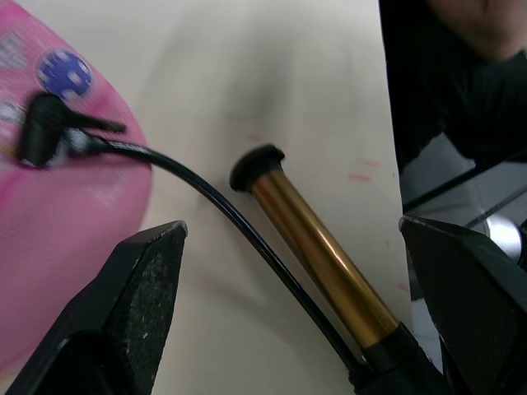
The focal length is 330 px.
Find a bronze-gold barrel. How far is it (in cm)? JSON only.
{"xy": [258, 176], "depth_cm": 23.7}
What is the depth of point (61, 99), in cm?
14.2
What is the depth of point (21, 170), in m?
0.126
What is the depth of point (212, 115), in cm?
29.6
